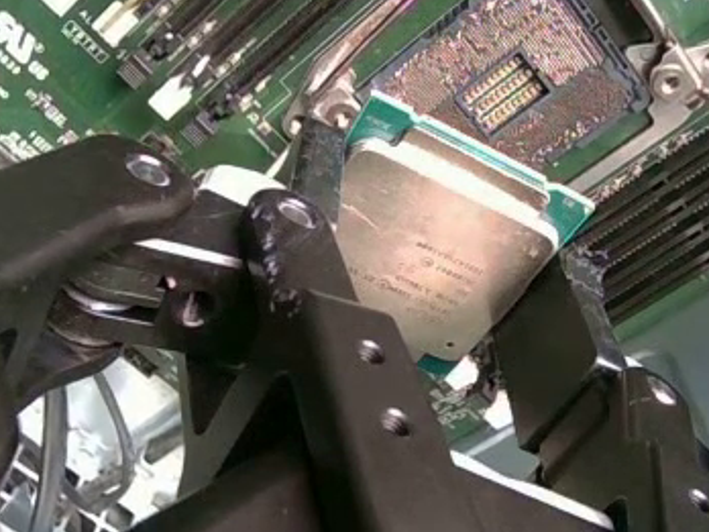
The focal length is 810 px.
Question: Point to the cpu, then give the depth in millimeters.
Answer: column 434, row 227, 145 millimetres

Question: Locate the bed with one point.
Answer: Bed not visible.

